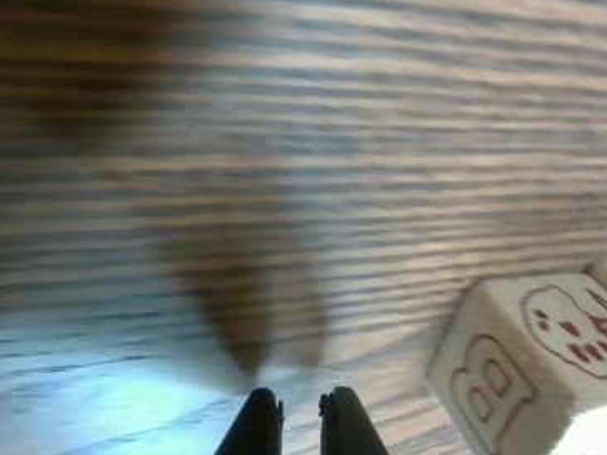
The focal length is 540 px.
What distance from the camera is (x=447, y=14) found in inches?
2.68

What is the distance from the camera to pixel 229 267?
8.1 cm

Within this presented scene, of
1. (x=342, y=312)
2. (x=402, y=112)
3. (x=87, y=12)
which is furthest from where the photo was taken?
(x=342, y=312)

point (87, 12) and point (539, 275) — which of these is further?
point (539, 275)

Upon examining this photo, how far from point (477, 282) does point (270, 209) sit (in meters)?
0.048

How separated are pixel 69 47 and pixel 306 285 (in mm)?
50

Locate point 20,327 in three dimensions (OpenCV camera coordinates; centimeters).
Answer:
(-4.0, 1.4, 7.5)

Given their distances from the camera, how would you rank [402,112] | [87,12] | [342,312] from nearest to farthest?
[87,12], [402,112], [342,312]

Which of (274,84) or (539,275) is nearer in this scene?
(274,84)

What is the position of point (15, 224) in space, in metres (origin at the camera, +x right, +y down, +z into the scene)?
(-0.035, 0.000, 0.065)

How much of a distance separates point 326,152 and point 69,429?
6.4 centimetres

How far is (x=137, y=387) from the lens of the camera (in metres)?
0.090

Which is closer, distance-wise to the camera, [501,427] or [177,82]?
[177,82]

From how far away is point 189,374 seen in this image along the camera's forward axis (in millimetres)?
93

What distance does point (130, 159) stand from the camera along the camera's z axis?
0.065 metres

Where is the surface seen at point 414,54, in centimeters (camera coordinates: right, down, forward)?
(1.4, -2.2, 7.0)

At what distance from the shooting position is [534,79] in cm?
7.9

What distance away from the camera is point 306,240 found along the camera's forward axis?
8.3cm

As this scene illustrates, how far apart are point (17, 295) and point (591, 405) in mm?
86

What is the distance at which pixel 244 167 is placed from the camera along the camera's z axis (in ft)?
0.235

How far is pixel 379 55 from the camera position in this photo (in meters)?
0.068
